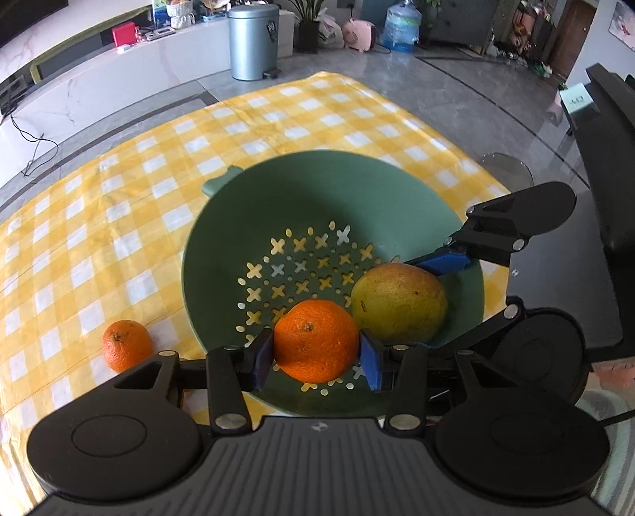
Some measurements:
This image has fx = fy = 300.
The green perforated colander seen at <318, 187> or the pear seen at <399, 304>: which one is nearer the camera?
(A) the green perforated colander (B) the pear
(B)
The yellow checked cloth seen at <119, 191> or the loose orange seen at <127, 345>: which one is nearer the camera?
(A) the yellow checked cloth (B) the loose orange
(B)
Pixel <170, 293> or pixel <196, 133>: which one is nearer the camera?
(A) pixel <170, 293> (B) pixel <196, 133>
(A)
Pixel <431, 36> or pixel <179, 67>: which one is nearer the camera?
(A) pixel <179, 67> (B) pixel <431, 36>
(A)
Pixel <235, 183> or pixel <163, 197>: which one is nearer the camera?
(A) pixel <235, 183> (B) pixel <163, 197>
(A)
From the camera, how far is pixel <226, 209>?
(A) 31.5 cm (B) 20.9 cm
(B)
How far is the green perforated colander seen at <318, 187> located from pixel <226, 209>?
(A) 15.0 cm (B) 8.4 cm (C) 2.6 cm (D) 4.7 cm
(B)
